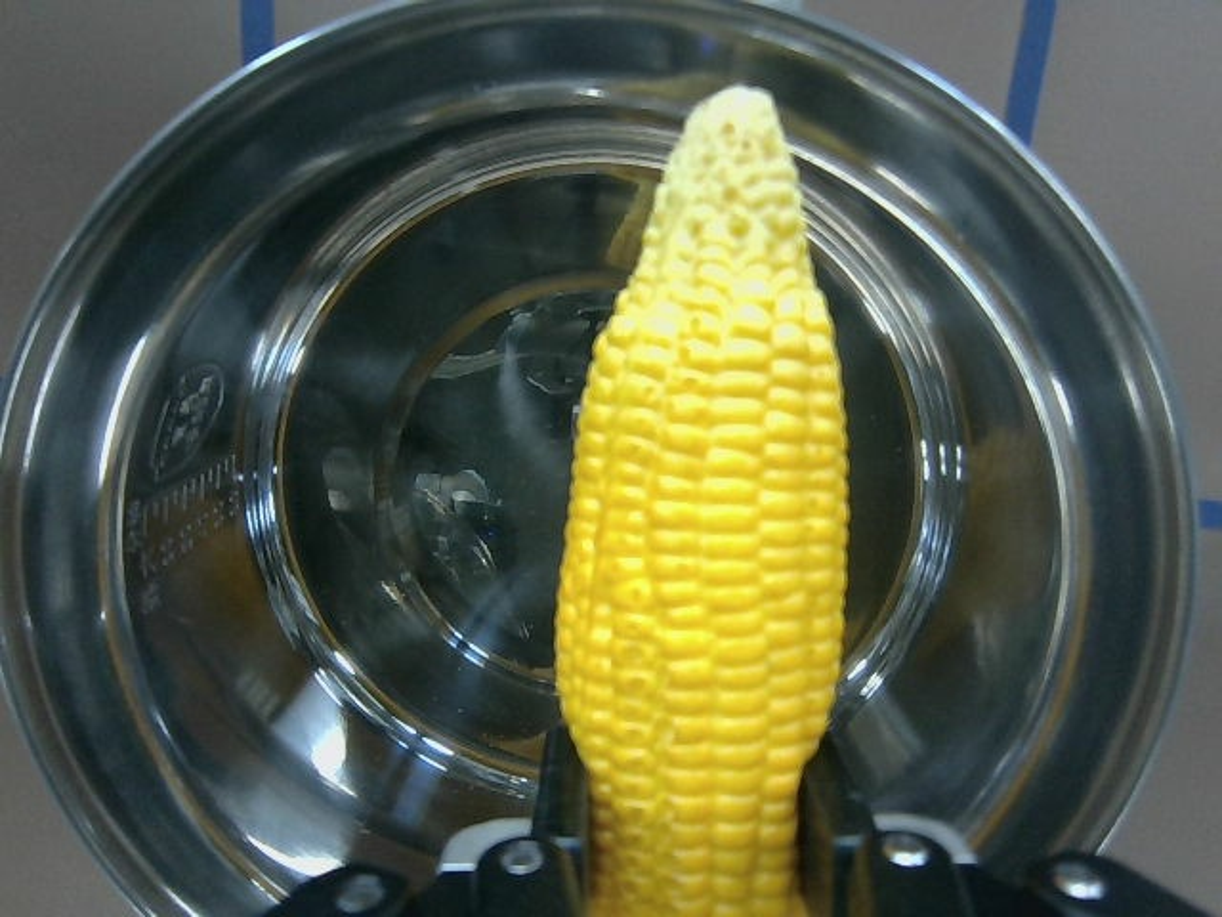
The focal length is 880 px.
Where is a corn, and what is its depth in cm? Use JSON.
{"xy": [707, 530], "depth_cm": 12.8}
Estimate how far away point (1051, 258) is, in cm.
16.1
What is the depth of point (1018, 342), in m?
0.179
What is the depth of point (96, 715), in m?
0.186
